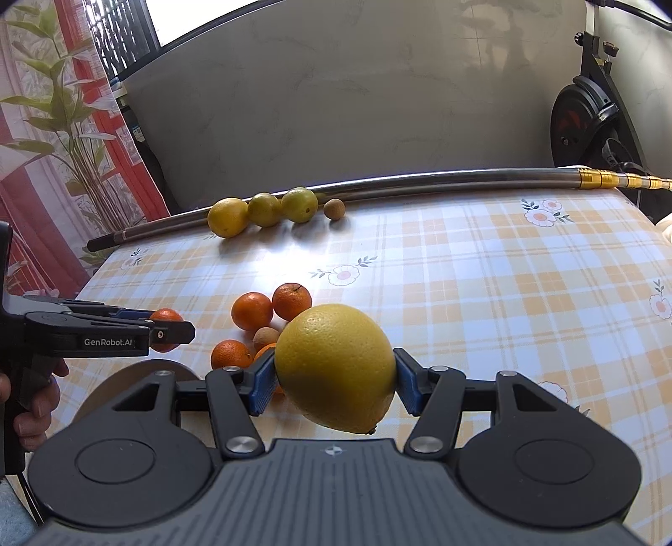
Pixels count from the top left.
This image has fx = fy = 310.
<question>Could you tell me whether the large yellow lemon at x=334, y=359 would fit into a gap 4.6 inches wide?
A) No B) Yes</question>
<answer>B)</answer>
<question>How far does the camera sit from the large yellow lemon at x=334, y=359?
A) 2 inches B) 4 inches</question>
<answer>B)</answer>
